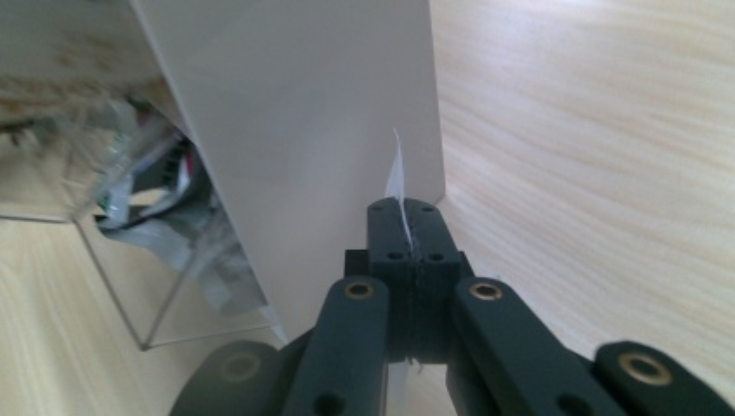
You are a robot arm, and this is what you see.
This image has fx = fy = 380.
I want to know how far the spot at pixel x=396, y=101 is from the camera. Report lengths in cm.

14.9 cm

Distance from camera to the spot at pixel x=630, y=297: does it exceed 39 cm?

Nope

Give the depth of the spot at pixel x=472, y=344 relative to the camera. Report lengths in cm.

6.2 cm

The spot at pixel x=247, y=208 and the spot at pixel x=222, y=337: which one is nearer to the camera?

The spot at pixel x=247, y=208

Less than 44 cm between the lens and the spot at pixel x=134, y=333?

Yep

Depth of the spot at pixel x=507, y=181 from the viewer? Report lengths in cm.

23.1 cm

